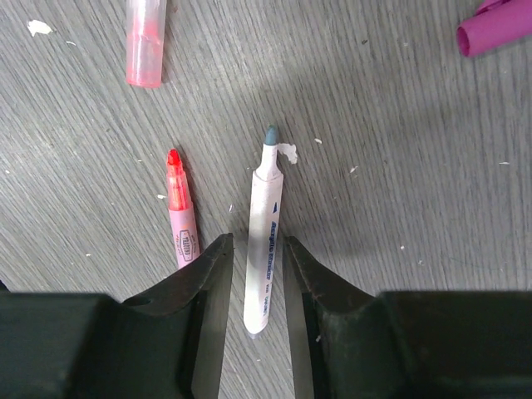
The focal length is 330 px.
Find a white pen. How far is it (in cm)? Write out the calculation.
Location: (267, 186)
Edges: (249, 230), (277, 233)
Span in the image = √((277 − 249)² + (233 − 230)²) = 28 px
Actual span ≈ 1.2 cm
Distance from the camera = focal length × actual span ÷ span in the image = 330 × 1.2 ÷ 28 = 14.1 cm
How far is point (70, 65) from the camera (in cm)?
12.8
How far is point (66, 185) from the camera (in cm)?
15.5
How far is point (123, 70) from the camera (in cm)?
12.6
